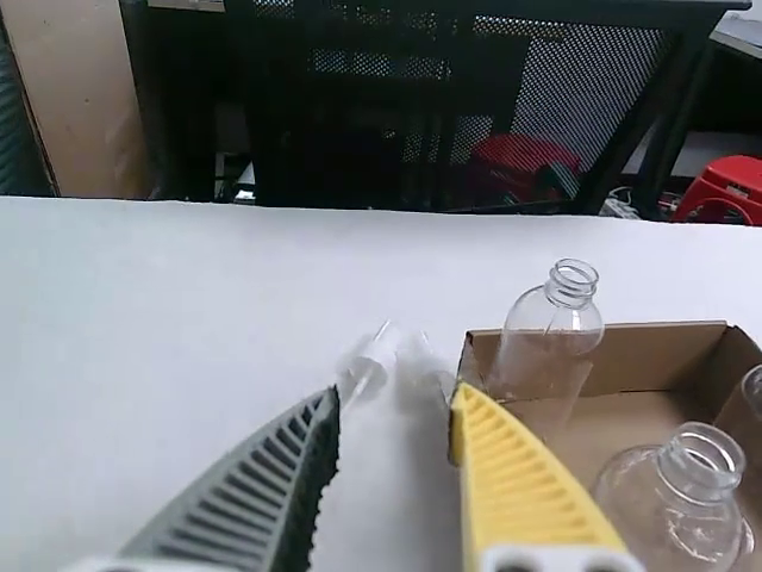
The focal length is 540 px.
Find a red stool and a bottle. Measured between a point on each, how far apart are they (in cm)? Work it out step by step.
Red stool: pixel (729, 184), depth ≈ 169.6 cm
Bottle: pixel (554, 324), depth ≈ 24.0 cm
Offset across the image ≈ 107.1 cm
Depth offset = 169.6 - 24.0 = 145.6 cm
Distance = √(offset across the image² + depth offset²) = √(107.1² + 145.6²) = 180.7 cm
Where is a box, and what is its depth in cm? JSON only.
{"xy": [660, 375], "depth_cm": 33.4}
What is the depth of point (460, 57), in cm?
56.6
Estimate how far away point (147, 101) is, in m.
1.582
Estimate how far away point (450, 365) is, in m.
0.353
